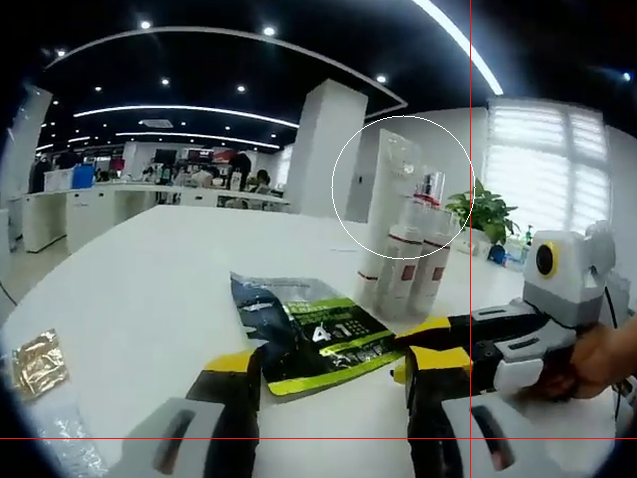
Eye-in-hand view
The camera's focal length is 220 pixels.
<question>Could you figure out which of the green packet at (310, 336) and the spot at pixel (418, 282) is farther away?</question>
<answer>My answer is the spot at pixel (418, 282).</answer>
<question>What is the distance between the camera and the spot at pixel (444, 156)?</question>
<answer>I'd say 227 cm.</answer>
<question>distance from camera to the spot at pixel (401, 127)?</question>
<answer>Estimated at 282 cm.</answer>
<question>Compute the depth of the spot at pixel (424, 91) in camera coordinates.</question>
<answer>The spot at pixel (424, 91) sits about 221 cm away.</answer>
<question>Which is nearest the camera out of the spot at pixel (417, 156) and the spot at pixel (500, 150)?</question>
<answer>It's the spot at pixel (417, 156).</answer>
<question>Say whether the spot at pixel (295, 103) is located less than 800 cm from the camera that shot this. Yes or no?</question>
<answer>yes</answer>
